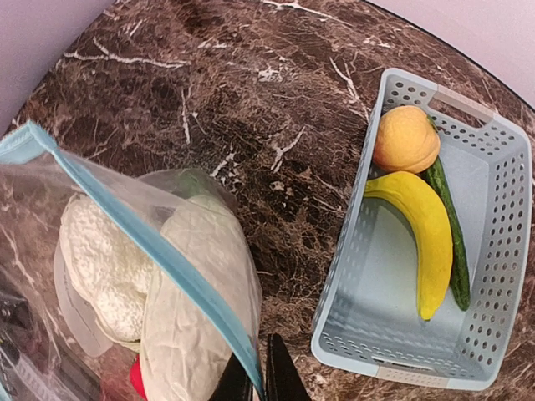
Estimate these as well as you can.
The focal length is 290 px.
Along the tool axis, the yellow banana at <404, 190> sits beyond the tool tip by 17.4 centimeters.
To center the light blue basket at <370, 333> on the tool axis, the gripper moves 12.1 centimeters to the right and 16.3 centimeters down.
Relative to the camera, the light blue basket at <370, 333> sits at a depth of 27.5 centimeters.
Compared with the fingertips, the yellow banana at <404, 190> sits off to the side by 14.0 centimeters to the right.
